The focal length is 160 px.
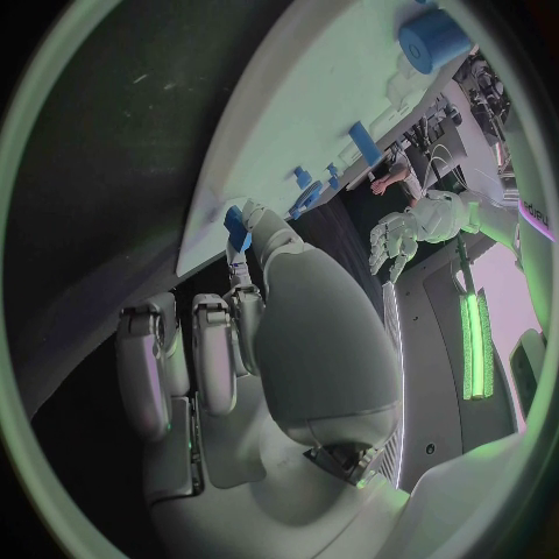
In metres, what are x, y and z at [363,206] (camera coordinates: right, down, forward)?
(1.537, -1.002, 2.367)

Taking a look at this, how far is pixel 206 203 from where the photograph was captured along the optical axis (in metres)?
0.101

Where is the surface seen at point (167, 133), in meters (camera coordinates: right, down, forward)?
(-0.046, -0.050, 0.047)

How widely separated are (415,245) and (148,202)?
0.456 m

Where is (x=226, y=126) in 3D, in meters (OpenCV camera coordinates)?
(-0.024, -0.059, 0.061)

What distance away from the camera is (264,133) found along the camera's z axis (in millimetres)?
66

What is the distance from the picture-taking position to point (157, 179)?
0.061 meters

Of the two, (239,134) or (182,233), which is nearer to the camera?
(239,134)

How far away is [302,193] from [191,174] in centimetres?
22.1

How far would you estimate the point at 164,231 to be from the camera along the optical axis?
9.6cm

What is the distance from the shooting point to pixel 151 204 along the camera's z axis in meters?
0.070

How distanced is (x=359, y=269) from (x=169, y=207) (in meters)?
2.055

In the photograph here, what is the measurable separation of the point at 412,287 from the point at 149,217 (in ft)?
10.418

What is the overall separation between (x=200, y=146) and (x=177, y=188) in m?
0.025

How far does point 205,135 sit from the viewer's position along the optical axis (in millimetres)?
64

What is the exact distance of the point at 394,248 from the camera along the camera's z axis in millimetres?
311

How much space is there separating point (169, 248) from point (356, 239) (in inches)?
102.98

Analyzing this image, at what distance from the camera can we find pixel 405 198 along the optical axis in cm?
162.7

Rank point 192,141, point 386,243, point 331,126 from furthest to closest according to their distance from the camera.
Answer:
1. point 386,243
2. point 331,126
3. point 192,141

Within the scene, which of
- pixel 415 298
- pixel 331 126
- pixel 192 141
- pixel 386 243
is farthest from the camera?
pixel 415 298

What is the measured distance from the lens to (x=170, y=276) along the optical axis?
0.158m

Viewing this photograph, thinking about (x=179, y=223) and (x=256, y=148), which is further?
(x=179, y=223)

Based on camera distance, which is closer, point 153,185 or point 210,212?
point 153,185
